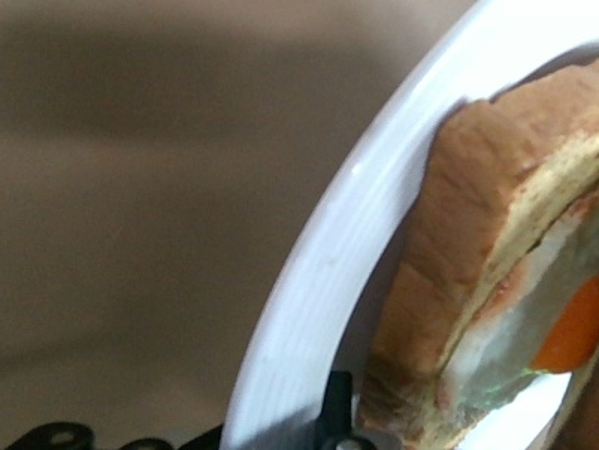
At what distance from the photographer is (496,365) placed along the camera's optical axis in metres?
0.141

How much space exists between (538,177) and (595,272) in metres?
0.052

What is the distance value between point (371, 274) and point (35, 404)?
0.448ft

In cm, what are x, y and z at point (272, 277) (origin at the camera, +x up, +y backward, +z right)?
(-2.1, -24.1, -1.1)

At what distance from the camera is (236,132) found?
0.675ft

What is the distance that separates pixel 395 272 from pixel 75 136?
10.4 cm

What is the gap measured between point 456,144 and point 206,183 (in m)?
0.116

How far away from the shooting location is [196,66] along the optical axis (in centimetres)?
18.8

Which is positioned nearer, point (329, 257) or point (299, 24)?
point (329, 257)

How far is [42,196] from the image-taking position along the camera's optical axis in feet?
0.579

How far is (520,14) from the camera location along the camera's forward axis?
0.362ft

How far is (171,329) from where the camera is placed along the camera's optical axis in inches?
8.69

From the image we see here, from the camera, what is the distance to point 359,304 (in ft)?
0.431

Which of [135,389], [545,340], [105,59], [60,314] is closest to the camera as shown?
[545,340]

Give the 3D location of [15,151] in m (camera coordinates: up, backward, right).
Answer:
(0.021, -0.167, -0.079)

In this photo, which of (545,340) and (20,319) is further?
(20,319)

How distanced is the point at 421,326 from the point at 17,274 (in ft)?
0.408

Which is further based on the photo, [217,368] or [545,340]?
[217,368]

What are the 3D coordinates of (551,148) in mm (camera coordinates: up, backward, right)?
(14, -105, 48)

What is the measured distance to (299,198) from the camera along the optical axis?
0.234m

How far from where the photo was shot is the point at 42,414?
0.205 meters

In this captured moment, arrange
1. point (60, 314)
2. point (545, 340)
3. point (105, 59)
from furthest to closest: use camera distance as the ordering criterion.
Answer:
point (60, 314) > point (105, 59) > point (545, 340)

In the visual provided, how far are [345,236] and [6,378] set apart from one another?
13.9cm
